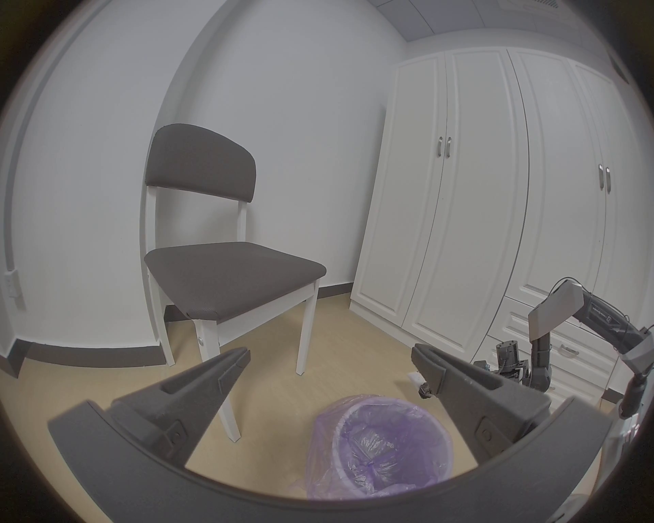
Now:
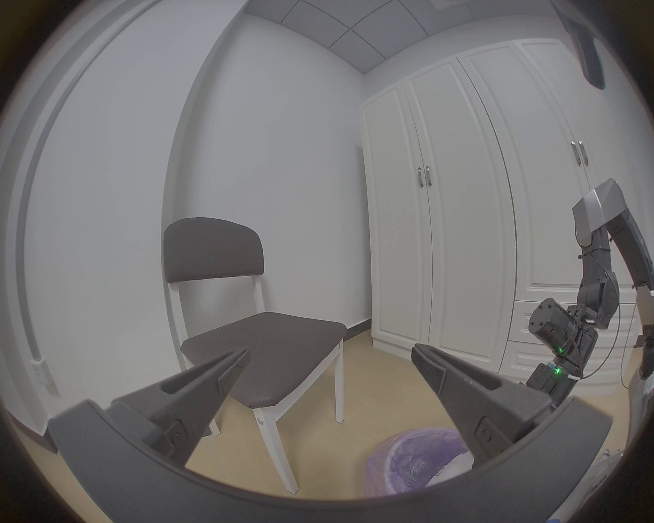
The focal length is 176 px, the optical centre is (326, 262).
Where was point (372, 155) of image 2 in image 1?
[395, 114]
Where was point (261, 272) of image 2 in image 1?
[249, 199]
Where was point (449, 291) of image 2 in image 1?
[439, 269]
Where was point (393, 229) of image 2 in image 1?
[399, 193]
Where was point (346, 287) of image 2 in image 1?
[336, 243]
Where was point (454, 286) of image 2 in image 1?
[446, 265]
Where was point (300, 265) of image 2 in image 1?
[294, 207]
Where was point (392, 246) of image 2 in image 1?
[393, 210]
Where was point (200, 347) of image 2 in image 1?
[163, 255]
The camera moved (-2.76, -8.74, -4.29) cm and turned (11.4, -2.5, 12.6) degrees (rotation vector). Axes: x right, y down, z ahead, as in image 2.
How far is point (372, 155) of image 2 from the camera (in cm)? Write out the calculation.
In image 1: (395, 114)
Lens distortion: too large to triangulate
Depth by eye: about 102.3 cm
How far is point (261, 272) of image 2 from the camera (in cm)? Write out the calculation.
In image 1: (249, 199)
Lens distortion: too large to triangulate
Depth by eye: about 70.1 cm
